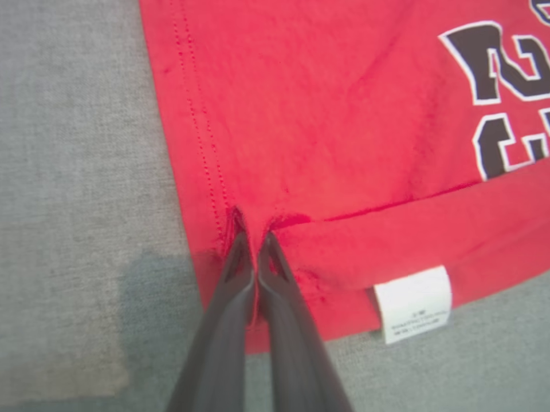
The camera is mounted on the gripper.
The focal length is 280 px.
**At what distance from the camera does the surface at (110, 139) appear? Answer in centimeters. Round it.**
11

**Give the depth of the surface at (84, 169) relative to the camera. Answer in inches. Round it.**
4

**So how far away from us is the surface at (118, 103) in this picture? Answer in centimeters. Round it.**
11

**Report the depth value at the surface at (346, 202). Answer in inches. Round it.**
5

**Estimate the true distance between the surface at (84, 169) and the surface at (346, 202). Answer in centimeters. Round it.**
10

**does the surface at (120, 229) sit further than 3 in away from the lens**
yes

